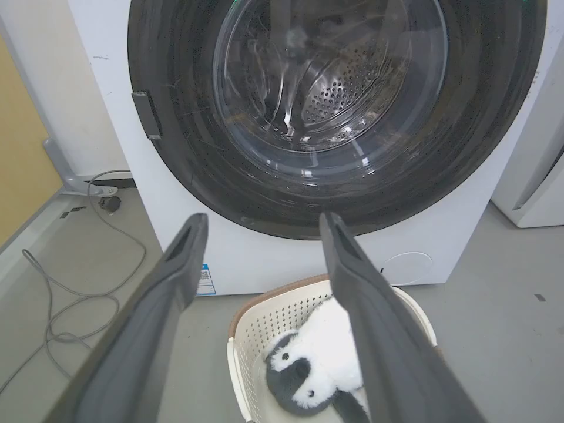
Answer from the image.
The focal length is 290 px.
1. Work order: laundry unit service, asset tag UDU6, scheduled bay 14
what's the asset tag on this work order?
Asset tag UDU6
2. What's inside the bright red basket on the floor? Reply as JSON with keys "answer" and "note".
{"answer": "a white and grey plush item", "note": "the basket is cream or off-white, not bright red"}
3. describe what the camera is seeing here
Two grey gripper fingers point toward a white front-loading washing machine with a dark round door, with a cream basket holding a white and grey plush item on the grey floor in front of it.
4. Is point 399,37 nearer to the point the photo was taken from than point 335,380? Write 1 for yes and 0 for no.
1
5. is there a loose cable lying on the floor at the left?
Yes, a grey cable is lying on the floor at the left.
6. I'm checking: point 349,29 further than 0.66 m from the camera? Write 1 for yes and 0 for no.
0
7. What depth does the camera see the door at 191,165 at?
0.413 m
